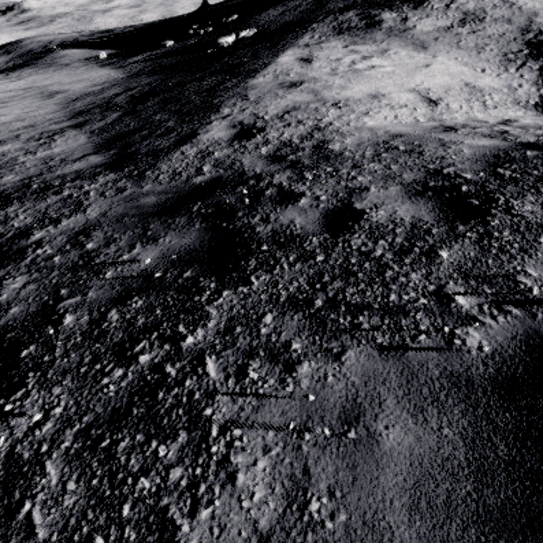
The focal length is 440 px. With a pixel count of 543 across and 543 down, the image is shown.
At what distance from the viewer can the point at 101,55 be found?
2656 cm

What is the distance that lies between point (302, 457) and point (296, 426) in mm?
171

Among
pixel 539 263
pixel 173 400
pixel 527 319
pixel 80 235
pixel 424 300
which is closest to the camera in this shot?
pixel 173 400

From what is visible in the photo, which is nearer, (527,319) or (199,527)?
(199,527)

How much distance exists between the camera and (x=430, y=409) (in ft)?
7.29

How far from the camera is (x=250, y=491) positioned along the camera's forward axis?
1918 millimetres

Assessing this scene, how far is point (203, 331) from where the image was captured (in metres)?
2.88

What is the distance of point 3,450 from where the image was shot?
7.14 feet

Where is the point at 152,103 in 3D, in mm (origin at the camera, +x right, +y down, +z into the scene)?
(-3069, -4331, 10664)

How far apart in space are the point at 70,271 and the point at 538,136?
6.37m

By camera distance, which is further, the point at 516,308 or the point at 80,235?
the point at 80,235

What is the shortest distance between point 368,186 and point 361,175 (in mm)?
378

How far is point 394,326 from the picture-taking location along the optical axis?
9.09ft

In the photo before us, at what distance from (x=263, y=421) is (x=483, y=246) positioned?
88.6 inches

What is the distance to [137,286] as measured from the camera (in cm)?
347

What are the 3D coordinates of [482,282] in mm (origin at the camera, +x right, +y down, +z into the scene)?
(1360, 57, 3088)

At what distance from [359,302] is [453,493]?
1317 mm

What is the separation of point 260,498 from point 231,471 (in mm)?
181

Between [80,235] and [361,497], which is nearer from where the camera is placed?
[361,497]

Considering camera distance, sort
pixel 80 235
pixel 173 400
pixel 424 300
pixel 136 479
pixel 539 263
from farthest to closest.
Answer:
pixel 80 235 > pixel 539 263 > pixel 424 300 > pixel 173 400 > pixel 136 479

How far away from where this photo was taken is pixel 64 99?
13635 mm

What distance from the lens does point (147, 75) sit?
16.1m

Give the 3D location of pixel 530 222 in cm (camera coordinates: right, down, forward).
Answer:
(203, -41, 377)
